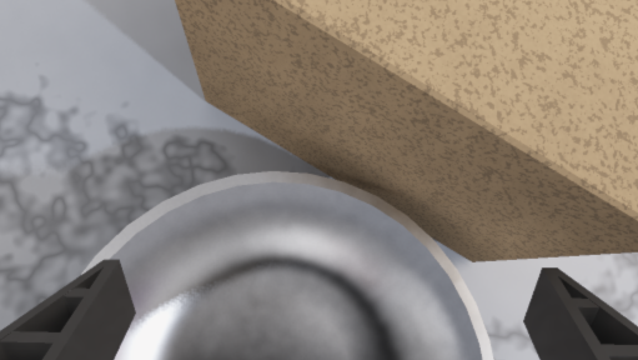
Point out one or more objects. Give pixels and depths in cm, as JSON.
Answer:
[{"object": "bowl", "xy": [292, 299], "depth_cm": 13.4}, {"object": "box", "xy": [477, 83], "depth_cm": 7.4}]

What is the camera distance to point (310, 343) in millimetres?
132

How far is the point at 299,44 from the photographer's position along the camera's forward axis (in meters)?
0.081

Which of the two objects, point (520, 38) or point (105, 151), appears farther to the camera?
point (105, 151)

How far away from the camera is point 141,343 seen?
0.123 metres

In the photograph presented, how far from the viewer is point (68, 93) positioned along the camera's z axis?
0.467ft

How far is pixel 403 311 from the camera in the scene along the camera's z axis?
5.19 inches

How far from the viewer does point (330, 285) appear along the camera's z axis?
0.447ft

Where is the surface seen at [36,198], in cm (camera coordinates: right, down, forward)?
(-8.6, 0.5, 13.5)

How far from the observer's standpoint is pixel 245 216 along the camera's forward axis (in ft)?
0.417

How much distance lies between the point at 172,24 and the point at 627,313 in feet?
0.610

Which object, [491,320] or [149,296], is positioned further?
[491,320]

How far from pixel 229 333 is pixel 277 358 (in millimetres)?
16

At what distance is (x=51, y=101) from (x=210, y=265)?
0.074m

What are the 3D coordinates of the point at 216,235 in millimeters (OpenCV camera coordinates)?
(-29, 16, 127)

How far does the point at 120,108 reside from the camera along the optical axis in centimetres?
14.4

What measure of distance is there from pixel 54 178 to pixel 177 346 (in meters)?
0.064
